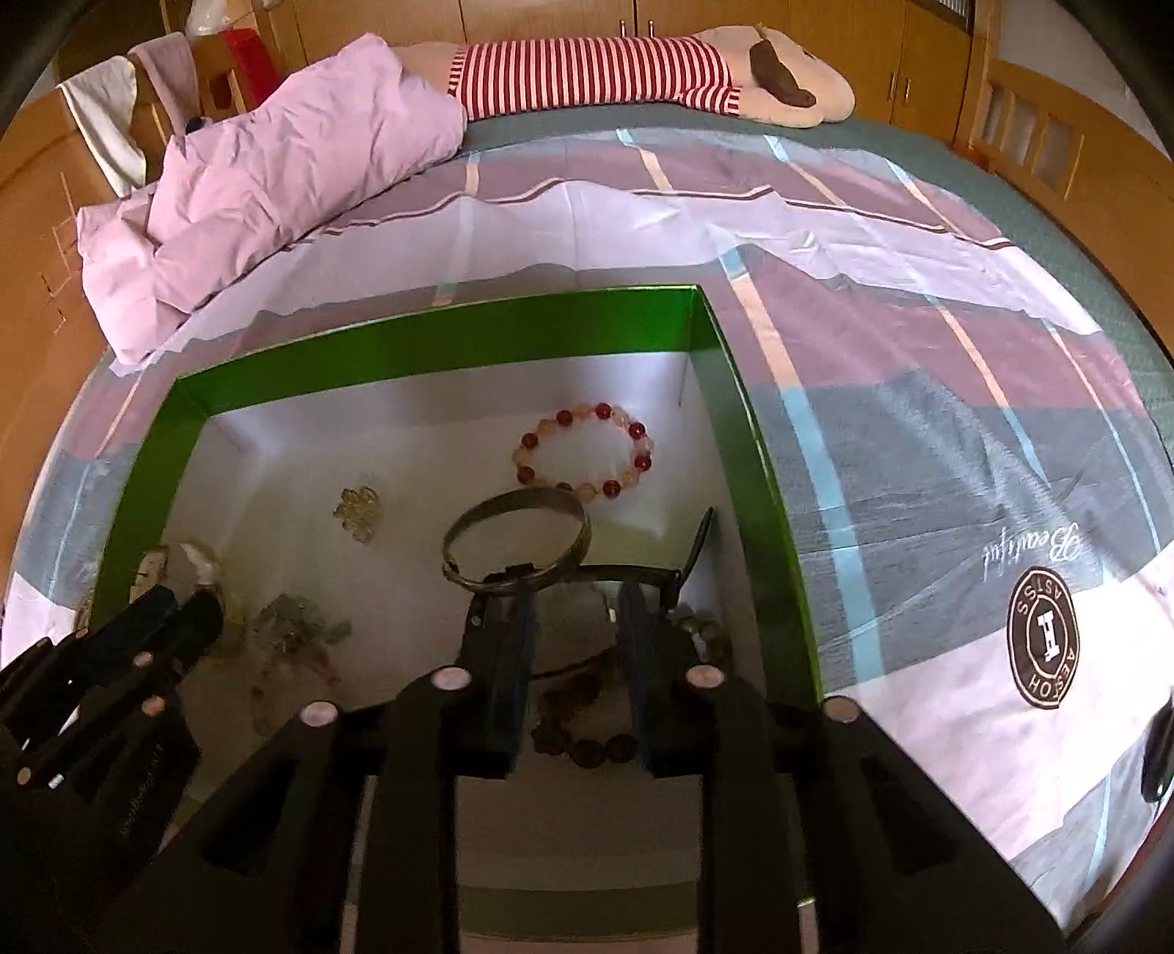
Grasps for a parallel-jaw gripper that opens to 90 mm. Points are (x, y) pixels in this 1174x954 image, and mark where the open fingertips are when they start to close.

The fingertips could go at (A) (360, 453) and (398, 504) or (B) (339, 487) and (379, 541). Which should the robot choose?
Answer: B

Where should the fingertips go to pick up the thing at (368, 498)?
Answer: [[340, 487], [380, 537]]

